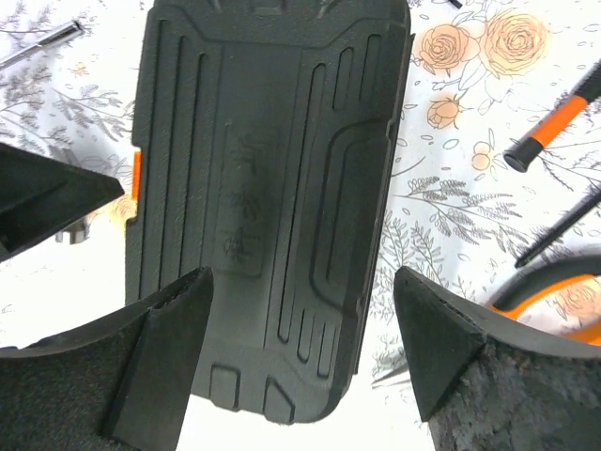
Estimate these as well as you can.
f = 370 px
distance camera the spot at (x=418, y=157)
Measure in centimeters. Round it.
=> 23 centimetres
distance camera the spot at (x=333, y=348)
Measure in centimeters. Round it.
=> 19 centimetres
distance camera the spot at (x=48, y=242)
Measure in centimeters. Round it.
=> 30 centimetres
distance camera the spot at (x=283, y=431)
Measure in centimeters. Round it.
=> 28 centimetres
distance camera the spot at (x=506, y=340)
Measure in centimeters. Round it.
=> 7 centimetres
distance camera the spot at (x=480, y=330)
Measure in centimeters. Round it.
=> 8 centimetres
